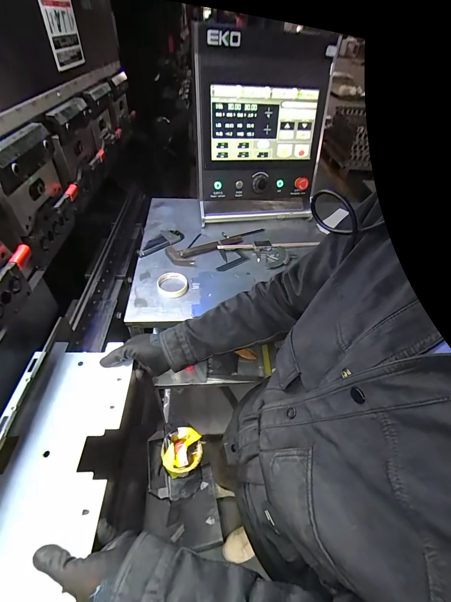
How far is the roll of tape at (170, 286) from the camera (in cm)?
76.6
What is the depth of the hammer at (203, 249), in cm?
88.3
